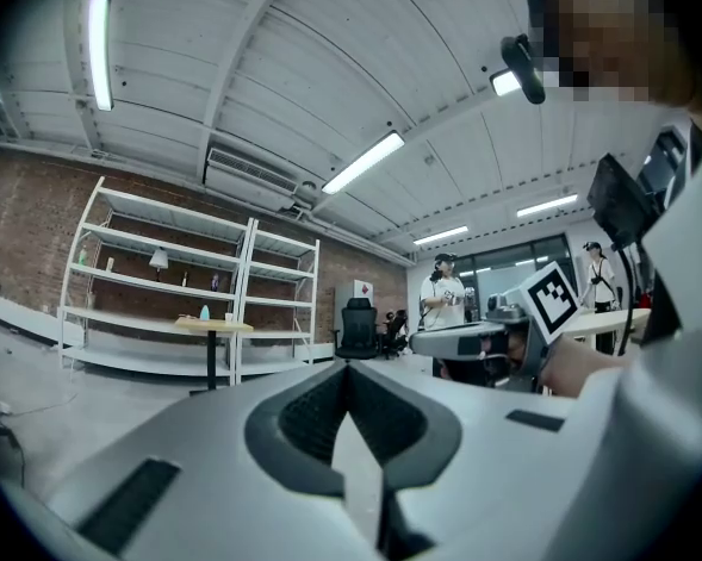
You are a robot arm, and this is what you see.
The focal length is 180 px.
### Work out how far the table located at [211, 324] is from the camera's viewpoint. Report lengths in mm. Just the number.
1201

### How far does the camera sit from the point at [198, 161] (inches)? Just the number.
64.1

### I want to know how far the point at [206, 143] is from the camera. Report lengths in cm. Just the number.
141.6

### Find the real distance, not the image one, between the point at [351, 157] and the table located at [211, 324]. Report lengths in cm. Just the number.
243.3

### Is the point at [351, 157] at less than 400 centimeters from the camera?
Yep

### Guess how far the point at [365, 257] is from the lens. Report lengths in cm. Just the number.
435.5

